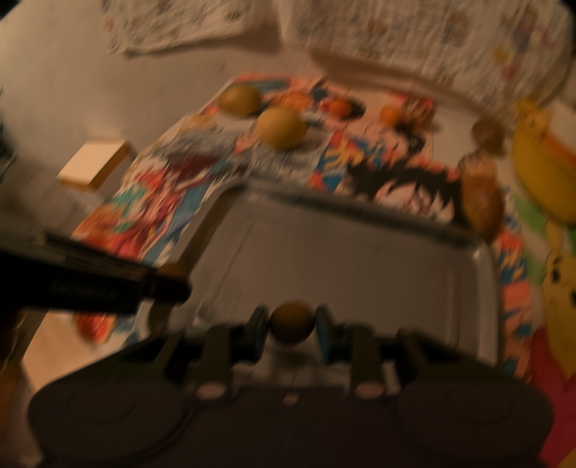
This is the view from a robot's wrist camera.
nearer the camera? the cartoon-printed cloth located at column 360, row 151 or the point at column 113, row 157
The cartoon-printed cloth located at column 360, row 151.
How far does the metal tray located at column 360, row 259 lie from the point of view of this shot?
Around 238 mm.
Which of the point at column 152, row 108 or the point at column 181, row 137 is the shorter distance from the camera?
The point at column 181, row 137.
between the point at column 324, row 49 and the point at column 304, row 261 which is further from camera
The point at column 324, row 49.
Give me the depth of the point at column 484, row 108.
Around 305 mm.
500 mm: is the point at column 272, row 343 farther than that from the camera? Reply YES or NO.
NO.
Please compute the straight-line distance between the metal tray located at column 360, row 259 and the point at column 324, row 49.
Around 325 mm.
